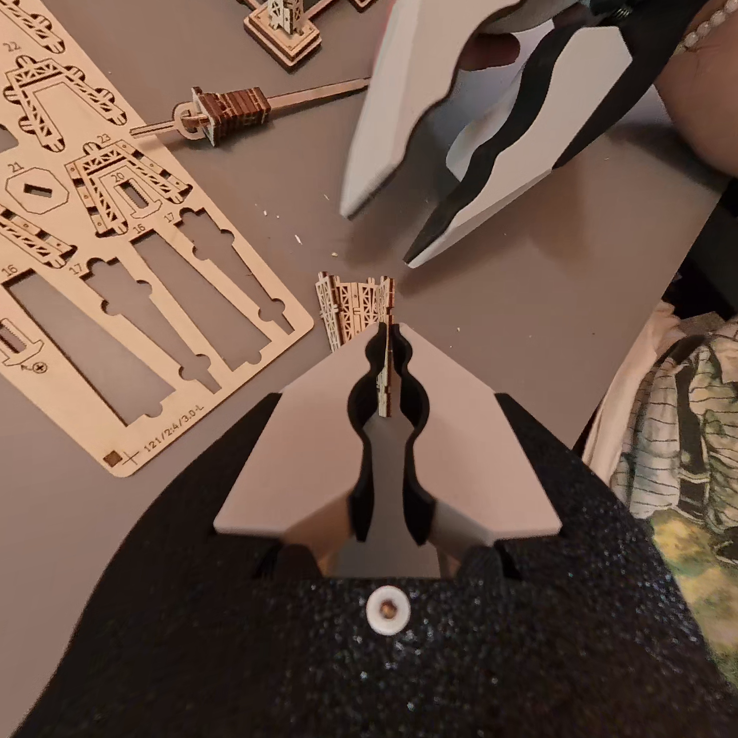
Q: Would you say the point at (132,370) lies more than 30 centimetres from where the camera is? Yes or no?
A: no
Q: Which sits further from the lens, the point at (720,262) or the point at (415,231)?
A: the point at (720,262)
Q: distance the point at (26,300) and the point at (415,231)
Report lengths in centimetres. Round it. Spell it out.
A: sixteen centimetres
